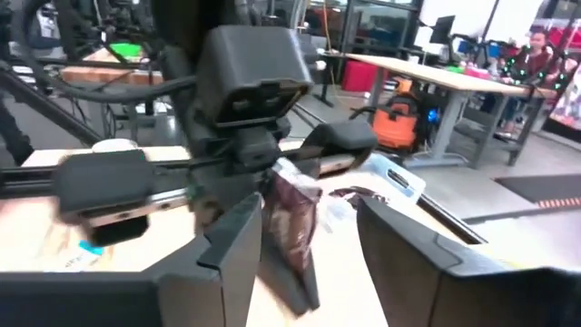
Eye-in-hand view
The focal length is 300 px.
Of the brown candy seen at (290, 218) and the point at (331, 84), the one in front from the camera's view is the brown candy seen at (290, 218).
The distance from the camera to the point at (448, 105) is 9.1ft.
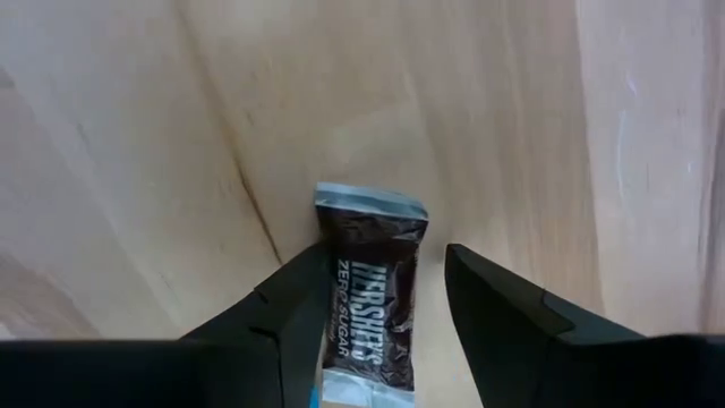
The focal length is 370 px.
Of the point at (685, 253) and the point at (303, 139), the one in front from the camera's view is the point at (303, 139).
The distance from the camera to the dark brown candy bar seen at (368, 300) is 0.3ft.
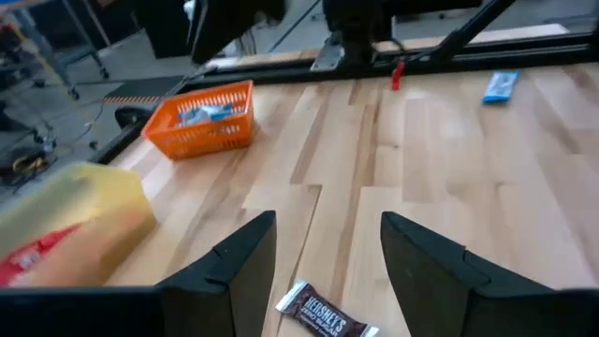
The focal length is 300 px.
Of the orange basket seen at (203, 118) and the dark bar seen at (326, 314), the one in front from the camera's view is the dark bar.
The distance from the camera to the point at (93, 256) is 0.9ft.
